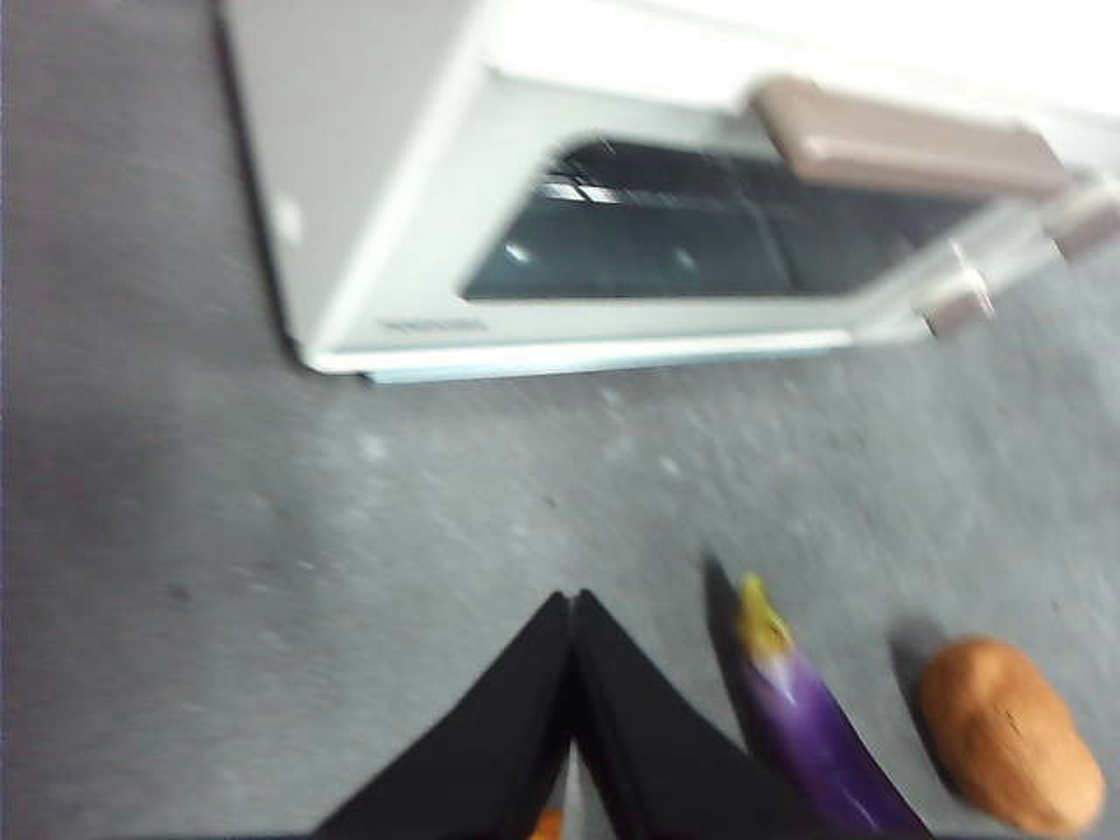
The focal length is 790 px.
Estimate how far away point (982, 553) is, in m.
0.472
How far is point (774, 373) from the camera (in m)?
0.453
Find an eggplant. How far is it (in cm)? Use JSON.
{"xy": [805, 718], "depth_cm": 34.1}
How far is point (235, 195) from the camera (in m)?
0.337
